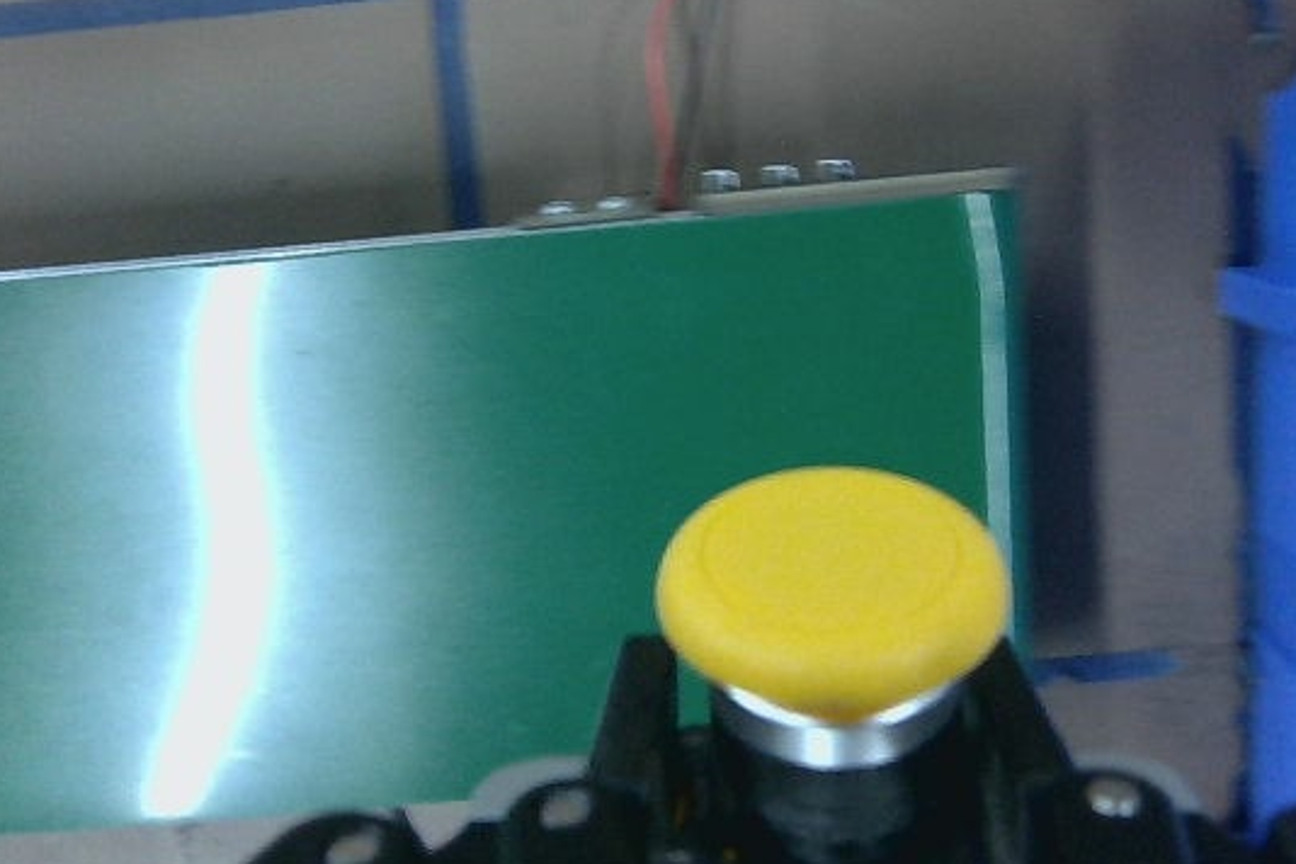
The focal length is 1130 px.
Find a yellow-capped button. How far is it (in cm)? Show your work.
Position in the image: (833, 593)
Edges: (675, 536), (995, 642)
Apparent span = √((995 - 675)² + (642 - 536)²) = 337 px
Physical span ≈ 3.9 cm
Depth = focal length × physical span / apparent span = 1130 × 3.9 / 337 = 13.1 cm
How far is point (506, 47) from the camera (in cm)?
34.0
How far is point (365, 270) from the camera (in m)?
0.279
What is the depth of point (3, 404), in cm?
28.5
